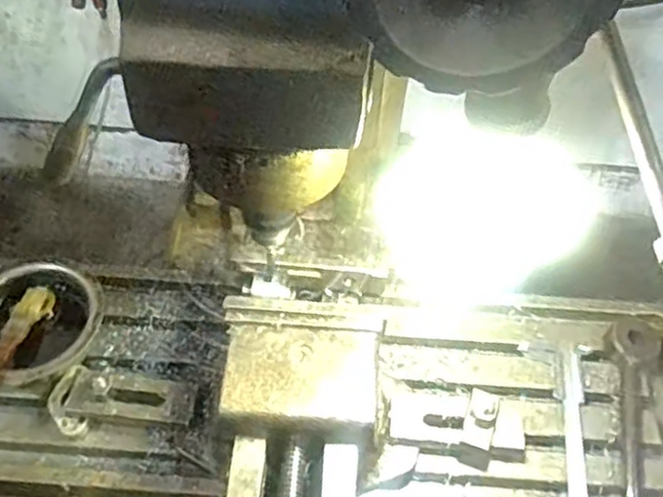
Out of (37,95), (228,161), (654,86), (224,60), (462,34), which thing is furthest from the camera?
(37,95)

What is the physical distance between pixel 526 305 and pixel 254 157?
0.442m

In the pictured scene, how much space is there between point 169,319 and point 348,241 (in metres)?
0.216

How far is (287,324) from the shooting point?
55.9 centimetres

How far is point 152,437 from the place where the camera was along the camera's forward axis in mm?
622

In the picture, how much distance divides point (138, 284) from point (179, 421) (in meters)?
0.186

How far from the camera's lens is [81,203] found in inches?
76.90

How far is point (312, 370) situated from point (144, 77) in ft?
0.937

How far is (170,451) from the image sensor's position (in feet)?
2.021

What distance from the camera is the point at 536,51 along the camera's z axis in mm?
274

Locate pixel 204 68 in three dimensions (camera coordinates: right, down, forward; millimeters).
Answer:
(-61, -86, 323)

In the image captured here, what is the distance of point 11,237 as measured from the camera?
6.209 ft

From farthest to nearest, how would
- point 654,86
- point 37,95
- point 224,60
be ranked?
1. point 37,95
2. point 654,86
3. point 224,60

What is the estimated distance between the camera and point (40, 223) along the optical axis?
191.2cm

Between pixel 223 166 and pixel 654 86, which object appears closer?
pixel 223 166

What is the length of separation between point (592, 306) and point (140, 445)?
47.9cm

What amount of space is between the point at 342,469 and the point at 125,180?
1633 millimetres

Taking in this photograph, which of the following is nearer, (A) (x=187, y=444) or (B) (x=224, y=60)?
(B) (x=224, y=60)

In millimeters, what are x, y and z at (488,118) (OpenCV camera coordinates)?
(77, -64, 337)

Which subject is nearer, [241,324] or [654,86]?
[241,324]

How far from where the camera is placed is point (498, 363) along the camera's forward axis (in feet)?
2.262

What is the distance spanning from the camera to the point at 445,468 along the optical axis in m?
0.616

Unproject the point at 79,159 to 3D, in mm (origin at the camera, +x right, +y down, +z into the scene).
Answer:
(-728, -258, 1954)
